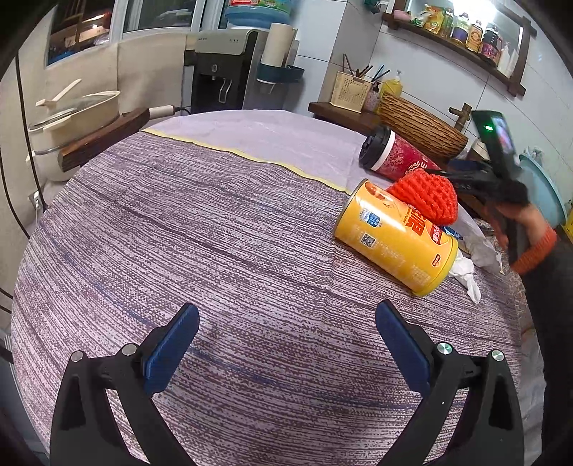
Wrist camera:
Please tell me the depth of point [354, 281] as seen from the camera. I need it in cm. 19.2 cm
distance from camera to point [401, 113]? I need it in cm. 56.6 cm
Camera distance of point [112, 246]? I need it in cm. 15.2 cm
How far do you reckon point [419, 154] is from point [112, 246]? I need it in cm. 43.7 cm
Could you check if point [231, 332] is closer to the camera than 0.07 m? no
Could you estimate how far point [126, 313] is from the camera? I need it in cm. 12.2 cm
